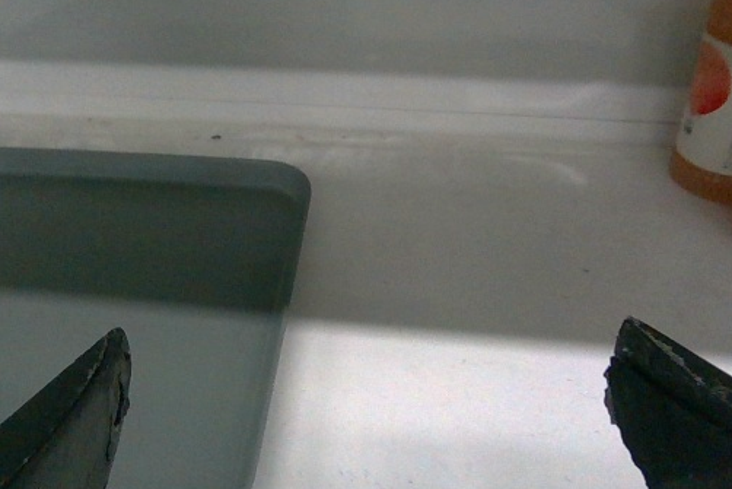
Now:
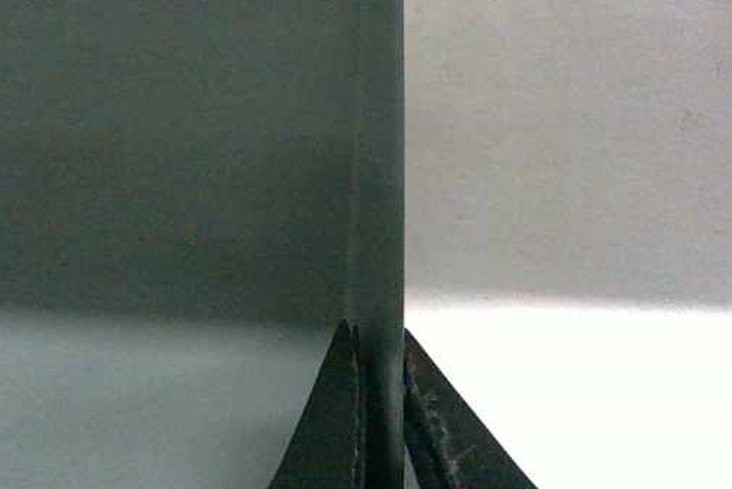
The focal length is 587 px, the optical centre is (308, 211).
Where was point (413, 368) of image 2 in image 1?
on the gripper
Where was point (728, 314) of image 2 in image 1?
[567, 347]
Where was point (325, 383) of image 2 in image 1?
on the gripper
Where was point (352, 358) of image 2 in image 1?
on the gripper
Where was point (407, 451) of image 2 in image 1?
on the gripper
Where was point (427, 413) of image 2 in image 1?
on the gripper
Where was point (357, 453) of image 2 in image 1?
on the gripper
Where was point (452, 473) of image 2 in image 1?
on the gripper
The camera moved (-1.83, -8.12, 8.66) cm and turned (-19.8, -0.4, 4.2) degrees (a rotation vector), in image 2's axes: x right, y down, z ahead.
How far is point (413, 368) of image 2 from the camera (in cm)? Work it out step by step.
Same point in image 1: it moves with the camera, so can't triangulate
Estimated depth ~ 8.4 cm
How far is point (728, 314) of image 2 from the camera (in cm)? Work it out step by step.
Same point in image 1: (567, 347)
Lens distortion: small
Without the rotation = (567, 347) rotated by (19.8, 0.4, -4.2) degrees = (570, 122)
Disparity in y = 122 - 314 = -192 px
Pixels from centre = 122 - 211 = -89 px
Depth = (focal length * move down - pixels from centre * move ahead) / disparity = (587 * (-8.12) - (-89) * 8.66) / (-192) = (-4766.44 - (-770.74)) / (-192) = -3995.7 / (-192) = 20.8 cm
